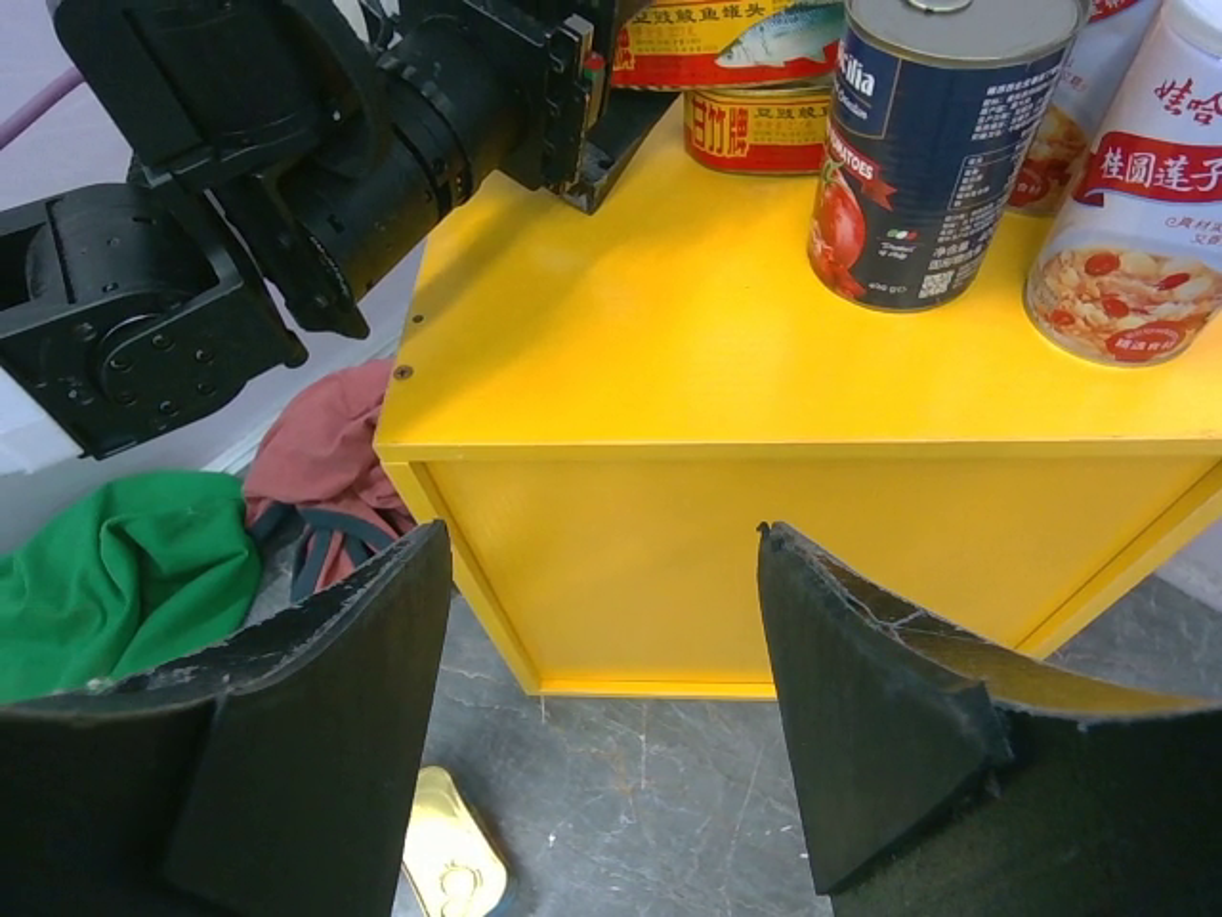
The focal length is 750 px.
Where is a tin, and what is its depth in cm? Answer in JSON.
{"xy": [753, 132], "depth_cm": 34.4}
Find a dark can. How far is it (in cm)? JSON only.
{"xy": [944, 81], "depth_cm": 22.8}
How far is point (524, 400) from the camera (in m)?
0.30
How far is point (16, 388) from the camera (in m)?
0.21
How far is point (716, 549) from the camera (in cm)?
37.1
